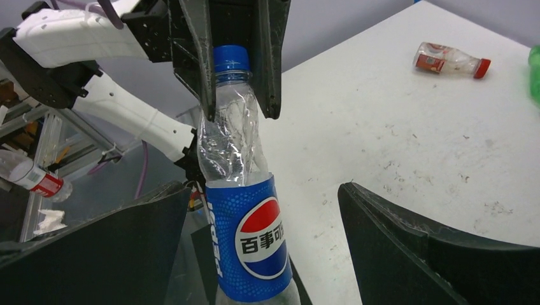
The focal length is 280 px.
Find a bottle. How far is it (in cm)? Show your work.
Pixel: (21, 171)
Opposite edges: (27, 189), (37, 166)
Size in pixels = sqrt((37 - 27)**2 + (189 - 166)**2) = 25 px
Physical size ~ 5.9 cm
Depth = focal length * physical size / size in pixels = 280 * 5.9 / 25 = 66.1 cm
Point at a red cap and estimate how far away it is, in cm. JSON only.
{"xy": [484, 61], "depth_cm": 59.0}
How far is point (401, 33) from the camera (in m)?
0.775
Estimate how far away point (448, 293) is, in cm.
6.1
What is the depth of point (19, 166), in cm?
65.1
